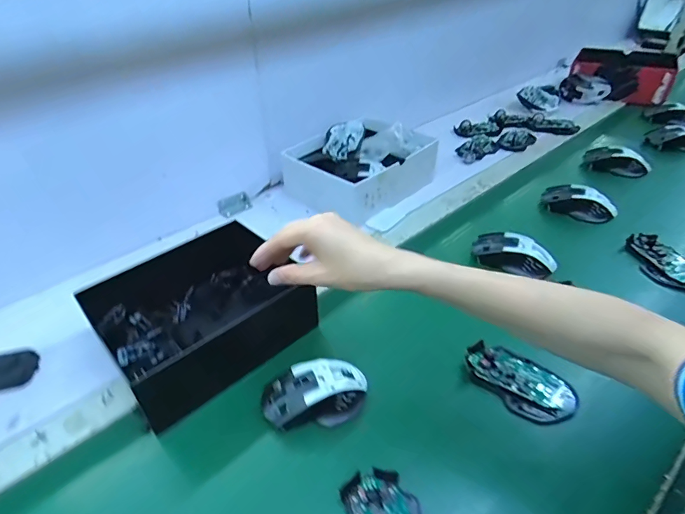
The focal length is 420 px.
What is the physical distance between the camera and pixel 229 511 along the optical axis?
0.430 m

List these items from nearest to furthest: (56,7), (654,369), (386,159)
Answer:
(654,369)
(56,7)
(386,159)

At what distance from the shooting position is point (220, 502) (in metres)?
0.433

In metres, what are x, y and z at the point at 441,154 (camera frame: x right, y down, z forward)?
(0.216, -0.225, 0.937)

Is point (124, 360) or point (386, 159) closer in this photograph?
point (124, 360)

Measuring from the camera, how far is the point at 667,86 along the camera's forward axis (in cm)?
110.1

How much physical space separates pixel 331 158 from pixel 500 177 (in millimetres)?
336

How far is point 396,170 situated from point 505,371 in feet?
1.285

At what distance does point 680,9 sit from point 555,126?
39.97 inches

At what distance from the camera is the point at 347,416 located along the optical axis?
0.451 meters

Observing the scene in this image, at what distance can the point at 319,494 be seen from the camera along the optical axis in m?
0.446

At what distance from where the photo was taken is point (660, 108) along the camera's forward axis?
3.393ft

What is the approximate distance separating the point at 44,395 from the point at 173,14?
0.584m

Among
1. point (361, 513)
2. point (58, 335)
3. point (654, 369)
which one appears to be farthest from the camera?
point (58, 335)

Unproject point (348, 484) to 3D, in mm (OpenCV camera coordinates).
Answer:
(5, 209, 386)

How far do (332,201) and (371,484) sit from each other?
1.532 ft

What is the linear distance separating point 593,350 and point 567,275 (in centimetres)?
48.9

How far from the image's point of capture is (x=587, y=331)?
34.0 centimetres

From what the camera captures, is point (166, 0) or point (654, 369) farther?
point (166, 0)

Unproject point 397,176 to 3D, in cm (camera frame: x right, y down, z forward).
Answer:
(9.6, -14.3, 74.8)

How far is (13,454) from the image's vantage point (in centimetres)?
41.1

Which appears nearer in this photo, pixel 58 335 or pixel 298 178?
pixel 58 335

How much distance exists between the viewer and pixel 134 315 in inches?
21.00
